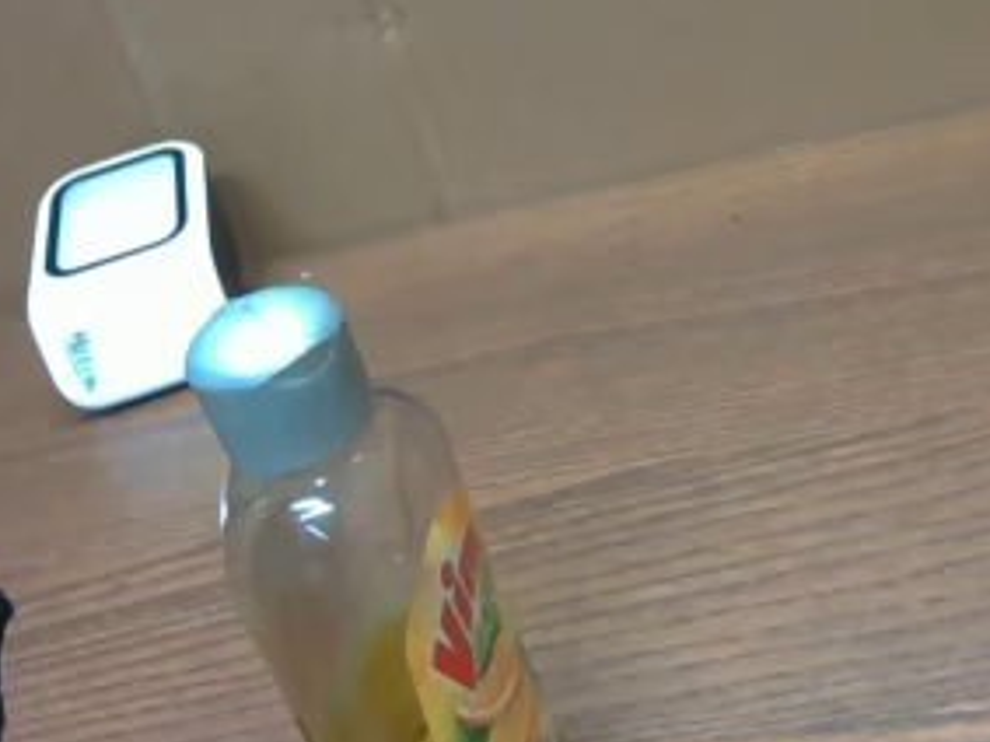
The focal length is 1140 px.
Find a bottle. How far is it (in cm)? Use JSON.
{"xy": [365, 589], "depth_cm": 22.0}
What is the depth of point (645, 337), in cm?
48.9
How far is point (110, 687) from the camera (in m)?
0.376
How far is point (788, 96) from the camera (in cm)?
61.5
